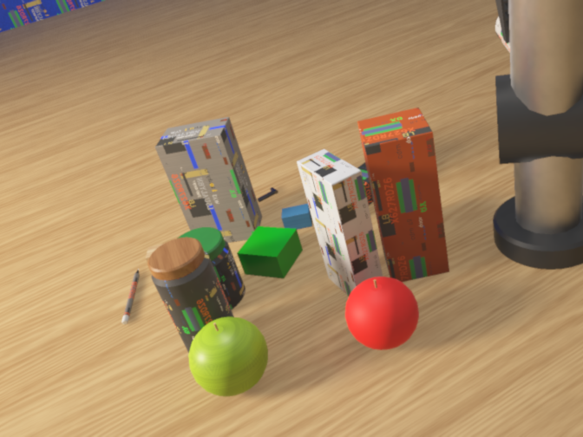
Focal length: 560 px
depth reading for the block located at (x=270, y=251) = 75 cm
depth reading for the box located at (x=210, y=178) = 80 cm
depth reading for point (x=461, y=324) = 61 cm
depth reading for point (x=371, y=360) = 60 cm
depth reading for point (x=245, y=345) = 58 cm
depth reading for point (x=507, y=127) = 57 cm
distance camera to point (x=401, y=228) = 65 cm
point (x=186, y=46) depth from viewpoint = 201 cm
